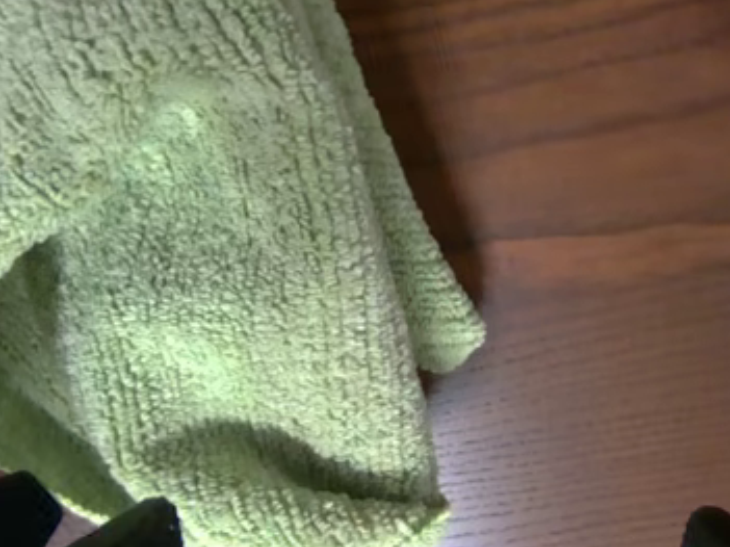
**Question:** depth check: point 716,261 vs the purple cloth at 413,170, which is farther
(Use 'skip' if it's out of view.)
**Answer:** skip

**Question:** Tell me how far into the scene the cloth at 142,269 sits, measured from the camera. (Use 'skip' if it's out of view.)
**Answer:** around 6.1 inches

